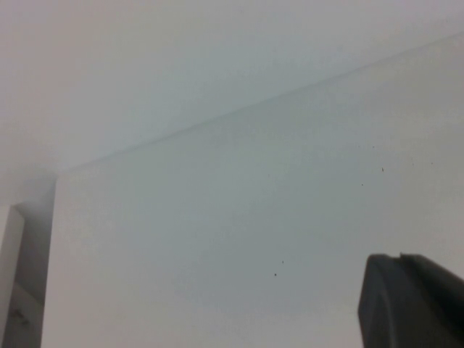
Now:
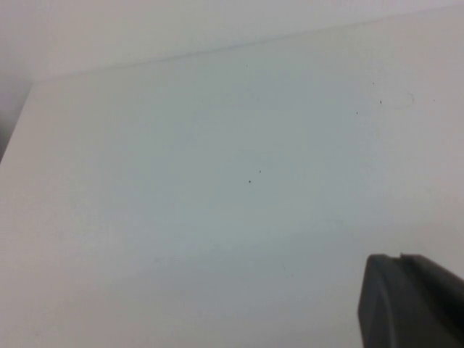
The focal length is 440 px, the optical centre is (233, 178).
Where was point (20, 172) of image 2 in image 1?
[67, 287]
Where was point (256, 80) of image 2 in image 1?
[263, 155]
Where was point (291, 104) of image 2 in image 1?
[302, 182]
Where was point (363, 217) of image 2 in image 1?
hidden
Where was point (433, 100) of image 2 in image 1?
[433, 167]
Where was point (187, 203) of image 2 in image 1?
[227, 309]
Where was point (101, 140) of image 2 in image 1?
[133, 241]
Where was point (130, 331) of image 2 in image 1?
out of view
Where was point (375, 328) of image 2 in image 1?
on the gripper
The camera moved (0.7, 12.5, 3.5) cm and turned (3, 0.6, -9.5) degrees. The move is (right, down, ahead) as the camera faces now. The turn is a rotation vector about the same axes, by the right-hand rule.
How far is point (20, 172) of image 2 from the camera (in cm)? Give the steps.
Same point in image 1: (67, 287)
Lens distortion: small
Without the rotation = (67, 287) rotated by (-3, -0.6, 9.5) degrees = (42, 282)
Shift in y = 282 − 172 = 110 px
Pixels from centre = 282 − 178 = 104 px
Depth = (focal length × move down − pixels from centre × move ahead) / shift = (440 × 12.5 − 104 × 3.5) / 110 = (5500 − 364) / 110 = 5136 / 110 = 46.7 cm
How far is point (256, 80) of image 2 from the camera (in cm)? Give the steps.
Same point in image 1: (263, 155)
Lens distortion: small
Without the rotation = (263, 155) rotated by (-3, -0.6, 9.5) degrees = (260, 183)
Shift in y = 183 − 80 = 103 px
Pixels from centre = 183 − 178 = 5 px
Depth = (focal length × move down − pixels from centre × move ahead) / shift = (440 × 12.5 − 5 × 3.5) / 103 = (5500 − 17.5) / 103 = 5482.5 / 103 = 53.2 cm
